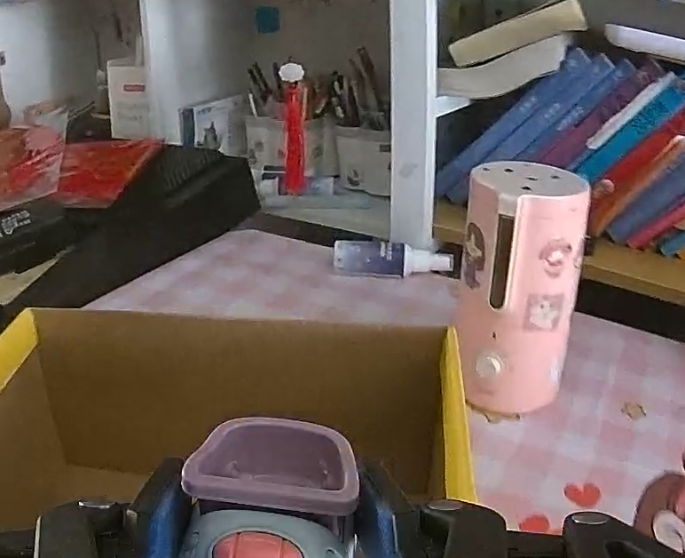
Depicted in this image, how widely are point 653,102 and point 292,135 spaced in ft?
1.21

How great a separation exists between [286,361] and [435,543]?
0.25m

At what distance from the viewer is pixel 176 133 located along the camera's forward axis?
906 mm

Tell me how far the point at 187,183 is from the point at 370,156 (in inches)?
9.27

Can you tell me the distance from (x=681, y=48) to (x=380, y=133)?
1.305 feet

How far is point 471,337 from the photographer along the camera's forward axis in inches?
17.60

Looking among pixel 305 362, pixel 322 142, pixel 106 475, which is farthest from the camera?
pixel 322 142

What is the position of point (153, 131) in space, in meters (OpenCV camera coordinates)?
(-0.263, -0.211, 0.894)

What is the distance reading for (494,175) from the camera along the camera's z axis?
0.42 meters

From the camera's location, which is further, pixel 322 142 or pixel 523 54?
pixel 322 142

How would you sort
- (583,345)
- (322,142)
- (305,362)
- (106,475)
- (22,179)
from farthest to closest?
(322,142), (22,179), (583,345), (106,475), (305,362)

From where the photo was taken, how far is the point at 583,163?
0.63 m

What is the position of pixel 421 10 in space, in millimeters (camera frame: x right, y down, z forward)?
(75, -243, 566)

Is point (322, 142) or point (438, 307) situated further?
point (322, 142)

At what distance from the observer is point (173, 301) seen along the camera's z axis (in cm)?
60.3

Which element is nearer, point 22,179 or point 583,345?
point 583,345

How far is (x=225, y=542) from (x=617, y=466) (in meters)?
0.37

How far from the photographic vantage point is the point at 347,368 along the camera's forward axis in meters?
0.34

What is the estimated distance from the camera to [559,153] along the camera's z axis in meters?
0.64

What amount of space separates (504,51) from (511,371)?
32.4 cm

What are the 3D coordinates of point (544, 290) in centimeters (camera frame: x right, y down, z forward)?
(12.9, 0.6, 41.0)

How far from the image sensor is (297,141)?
0.69 meters

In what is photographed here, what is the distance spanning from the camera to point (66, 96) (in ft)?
3.75
